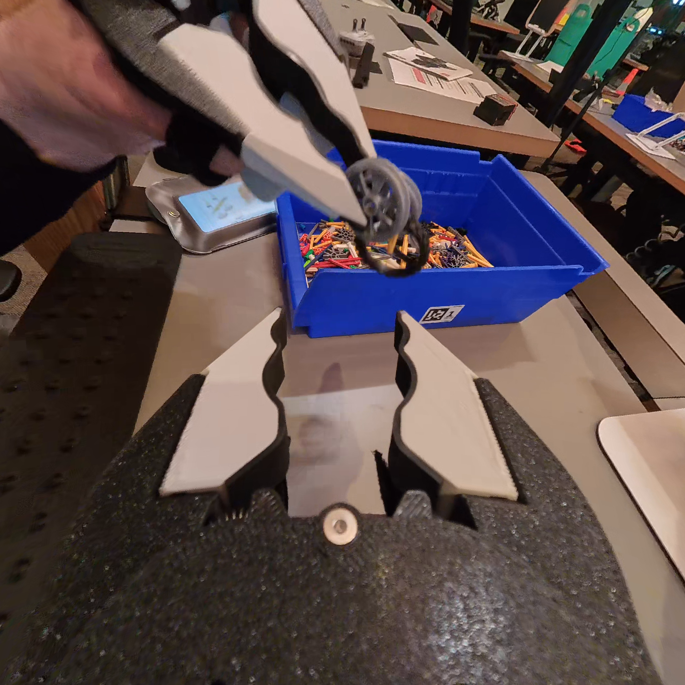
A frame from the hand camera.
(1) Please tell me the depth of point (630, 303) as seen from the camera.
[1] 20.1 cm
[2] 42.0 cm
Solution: 2
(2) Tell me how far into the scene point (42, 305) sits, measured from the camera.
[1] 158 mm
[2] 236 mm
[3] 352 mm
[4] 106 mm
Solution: 2
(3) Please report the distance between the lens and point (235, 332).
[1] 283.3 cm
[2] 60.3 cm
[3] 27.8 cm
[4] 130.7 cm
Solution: 3
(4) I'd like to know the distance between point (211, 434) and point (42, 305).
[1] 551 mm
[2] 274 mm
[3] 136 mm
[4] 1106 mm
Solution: 2
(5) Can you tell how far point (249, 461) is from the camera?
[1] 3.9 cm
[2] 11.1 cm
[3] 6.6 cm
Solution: 3
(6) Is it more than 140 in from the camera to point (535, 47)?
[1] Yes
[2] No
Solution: 2
